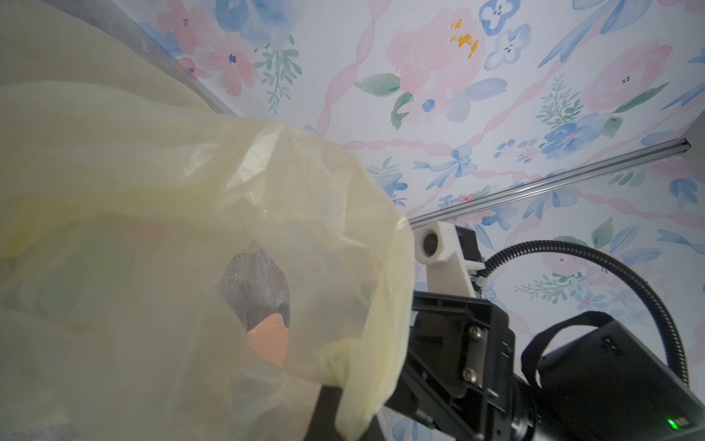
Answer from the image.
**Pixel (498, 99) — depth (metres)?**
Pixel (498, 99) sits about 0.54 metres away.

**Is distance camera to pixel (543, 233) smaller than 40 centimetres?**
no

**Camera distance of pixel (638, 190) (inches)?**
It's 28 inches away.

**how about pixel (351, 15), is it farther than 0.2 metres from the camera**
yes

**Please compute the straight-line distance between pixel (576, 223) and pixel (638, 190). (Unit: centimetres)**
~17 centimetres

